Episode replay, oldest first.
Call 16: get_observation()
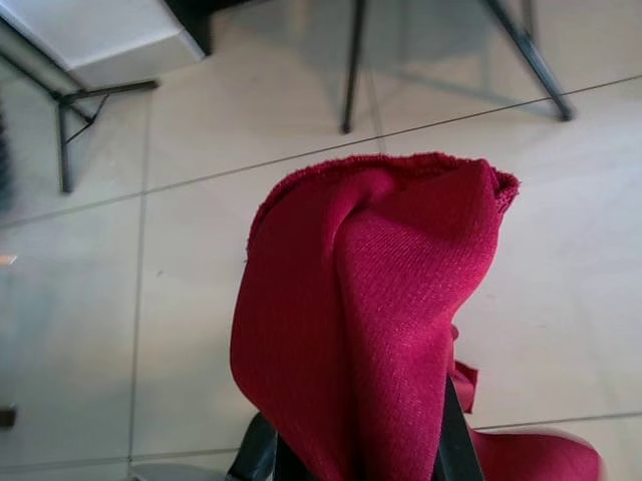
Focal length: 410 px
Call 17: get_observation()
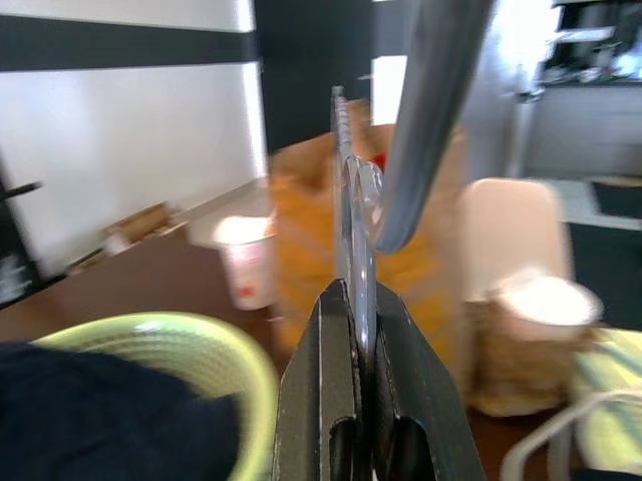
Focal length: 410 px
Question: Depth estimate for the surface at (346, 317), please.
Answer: Its depth is about 8.1 centimeters.

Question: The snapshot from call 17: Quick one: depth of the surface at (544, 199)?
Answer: The camera is 94.9 centimeters from the surface at (544, 199).

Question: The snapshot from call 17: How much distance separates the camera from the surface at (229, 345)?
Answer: Somewhere near 39.6 centimeters.

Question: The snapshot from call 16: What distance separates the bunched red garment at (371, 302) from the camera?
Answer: Approximately 6.1 centimeters.

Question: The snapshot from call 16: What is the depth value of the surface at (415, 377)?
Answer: Estimated at 6.2 centimeters.

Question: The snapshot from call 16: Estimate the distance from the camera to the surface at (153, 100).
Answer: Approximately 105.4 centimeters.

